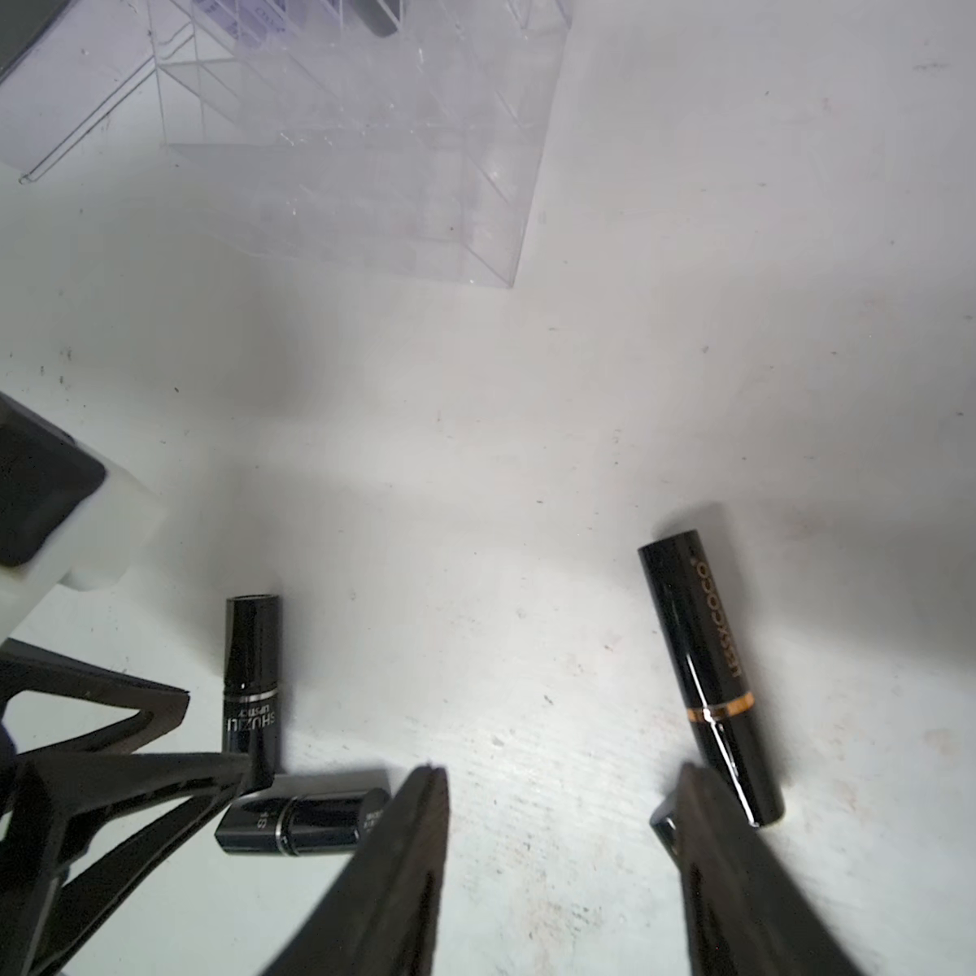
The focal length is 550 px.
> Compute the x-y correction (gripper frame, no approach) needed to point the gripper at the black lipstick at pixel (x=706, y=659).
It's 1.7 in right and 1.0 in down.
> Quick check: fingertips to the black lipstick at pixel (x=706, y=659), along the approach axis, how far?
Around 2.3 in to go.
